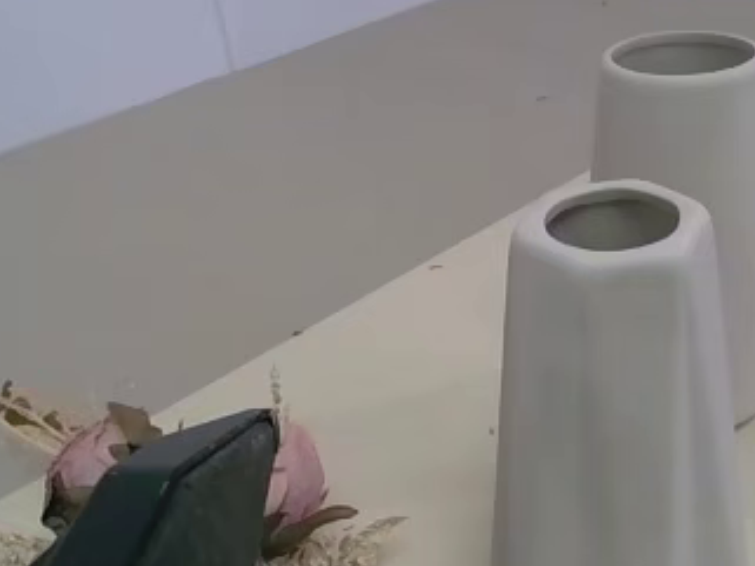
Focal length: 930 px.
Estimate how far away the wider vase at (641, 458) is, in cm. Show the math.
Real size: about 5.9 cm
Endpoints: (499, 471), (734, 450)
Apparent size = sqrt((734 - 499)^2 + (471 - 450)^2) = 236 px
Distance from the camera = focal length * real size / apparent size = 930 * 5.9 / 236 = 23.2 cm
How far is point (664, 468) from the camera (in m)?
0.223
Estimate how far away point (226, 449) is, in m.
0.089
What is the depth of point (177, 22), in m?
0.775
